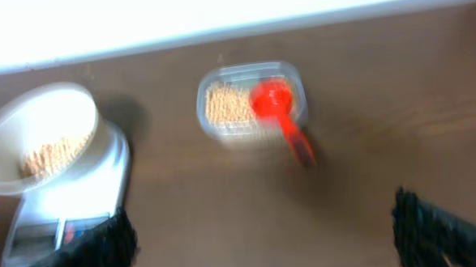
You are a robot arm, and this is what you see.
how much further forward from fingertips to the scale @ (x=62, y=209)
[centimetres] 22.3 centimetres
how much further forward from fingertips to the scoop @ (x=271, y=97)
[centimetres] 30.4 centimetres
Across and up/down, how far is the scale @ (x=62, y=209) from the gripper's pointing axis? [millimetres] left: 280 millimetres, down: 195 millimetres
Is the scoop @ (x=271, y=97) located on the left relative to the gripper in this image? no
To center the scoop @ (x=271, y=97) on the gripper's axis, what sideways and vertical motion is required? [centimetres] right: 2.4 centimetres, down: 4.9 centimetres
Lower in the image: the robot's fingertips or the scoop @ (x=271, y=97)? the robot's fingertips
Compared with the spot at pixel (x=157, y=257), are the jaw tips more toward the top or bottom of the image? top
